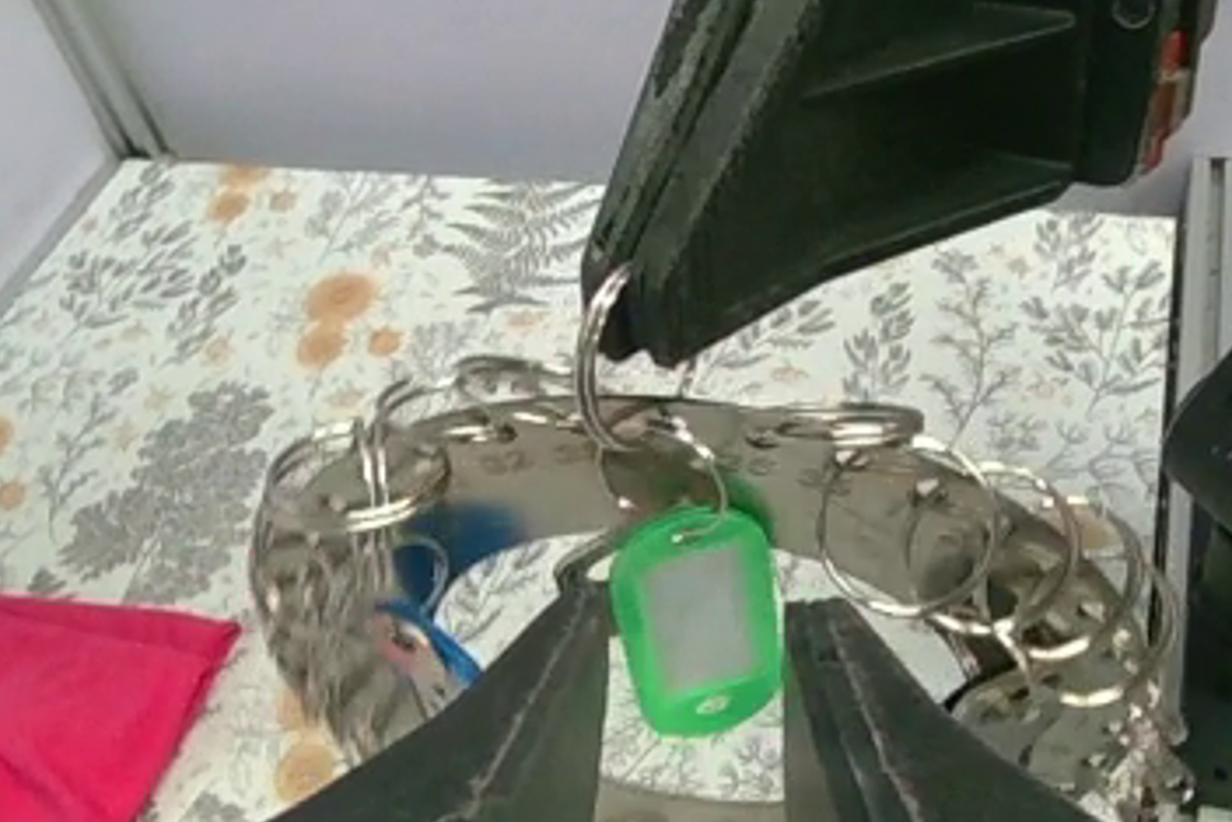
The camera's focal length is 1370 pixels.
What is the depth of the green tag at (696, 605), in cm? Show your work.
True size ≈ 2.8 cm
Endpoints: (681, 513), (718, 734)
Apparent size = √((718 - 681)² + (734 - 513)²) = 224 px
Depth = focal length · true size / apparent size = 1370 · 2.8 / 224 = 17.1 cm
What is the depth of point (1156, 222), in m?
0.773
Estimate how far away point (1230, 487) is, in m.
0.499
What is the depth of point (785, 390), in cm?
72.5
